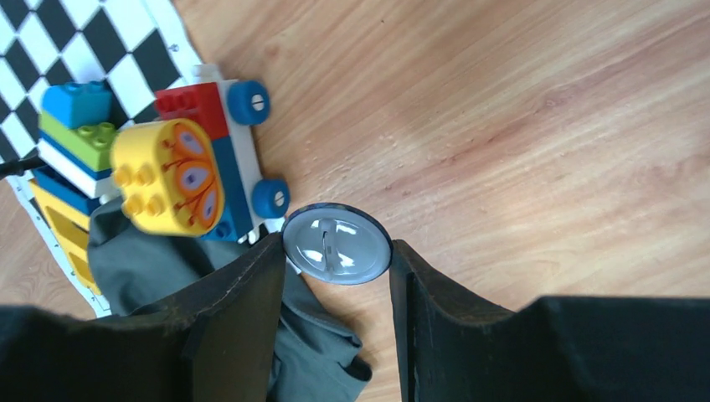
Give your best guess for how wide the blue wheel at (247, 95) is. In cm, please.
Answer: 2.7 centimeters
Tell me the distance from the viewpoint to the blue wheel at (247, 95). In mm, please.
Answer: 213 millimeters
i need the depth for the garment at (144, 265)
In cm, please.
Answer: 25.3 centimeters
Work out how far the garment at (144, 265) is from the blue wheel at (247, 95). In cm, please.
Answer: 14.4 centimeters
